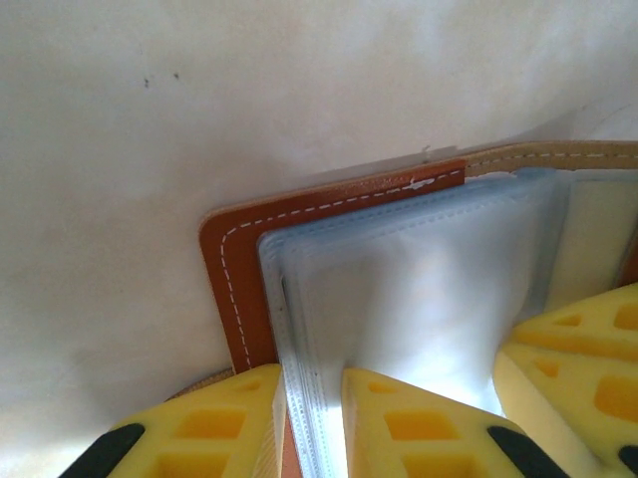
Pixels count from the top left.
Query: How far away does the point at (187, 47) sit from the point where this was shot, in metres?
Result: Its depth is about 0.061 metres.
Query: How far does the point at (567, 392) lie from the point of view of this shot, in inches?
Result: Around 3.0 inches.
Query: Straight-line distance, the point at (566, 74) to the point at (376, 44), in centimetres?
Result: Around 4.7 centimetres, point to point.
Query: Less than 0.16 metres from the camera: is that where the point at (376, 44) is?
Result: Yes.
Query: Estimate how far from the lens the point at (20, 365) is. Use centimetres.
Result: Roughly 7.8 centimetres.
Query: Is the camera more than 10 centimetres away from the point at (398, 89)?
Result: No.
